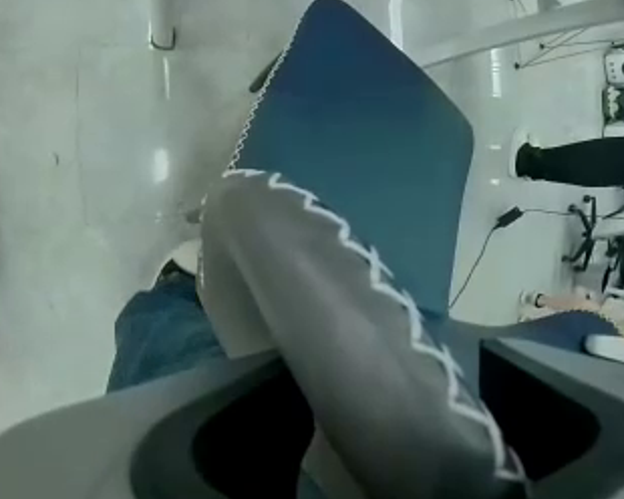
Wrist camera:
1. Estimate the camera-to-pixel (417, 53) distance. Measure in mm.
The depth is 738 mm.
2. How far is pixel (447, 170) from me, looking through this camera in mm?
It's 446 mm away.
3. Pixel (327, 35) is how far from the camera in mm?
Close to 302 mm.
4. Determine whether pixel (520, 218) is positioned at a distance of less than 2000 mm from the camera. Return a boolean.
True
